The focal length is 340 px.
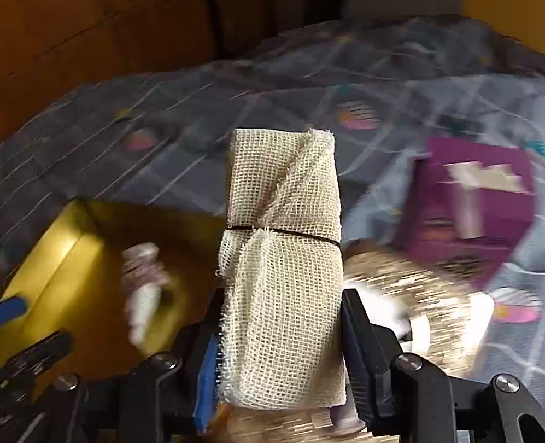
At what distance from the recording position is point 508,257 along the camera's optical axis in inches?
9.59

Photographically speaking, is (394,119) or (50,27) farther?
(50,27)

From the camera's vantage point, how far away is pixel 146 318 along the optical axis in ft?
0.983

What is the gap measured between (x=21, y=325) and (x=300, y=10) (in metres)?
1.463

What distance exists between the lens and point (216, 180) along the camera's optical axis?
0.458 m

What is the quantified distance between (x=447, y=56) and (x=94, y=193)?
0.753 m

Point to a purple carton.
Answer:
(467, 204)

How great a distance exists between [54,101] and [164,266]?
0.776 meters

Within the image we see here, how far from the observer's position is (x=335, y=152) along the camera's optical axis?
18.17 inches

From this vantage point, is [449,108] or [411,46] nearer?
[449,108]

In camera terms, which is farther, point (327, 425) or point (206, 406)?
point (327, 425)

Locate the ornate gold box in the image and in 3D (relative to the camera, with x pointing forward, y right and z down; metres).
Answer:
(54, 283), at (0.370, -0.287, 0.083)

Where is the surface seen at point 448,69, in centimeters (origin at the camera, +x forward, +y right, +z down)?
(56.7, 35.9, -31.0)

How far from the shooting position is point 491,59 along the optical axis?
639 millimetres

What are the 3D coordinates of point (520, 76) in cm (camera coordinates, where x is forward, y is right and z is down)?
(49.7, 50.4, -29.2)

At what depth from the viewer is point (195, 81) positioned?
69.1 centimetres

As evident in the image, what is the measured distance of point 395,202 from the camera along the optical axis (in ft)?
1.275

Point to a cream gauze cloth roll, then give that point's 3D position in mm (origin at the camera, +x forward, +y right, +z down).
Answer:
[281, 264], at (107, 3, 14)

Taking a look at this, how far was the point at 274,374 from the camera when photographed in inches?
3.73

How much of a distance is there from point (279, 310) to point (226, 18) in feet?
4.394
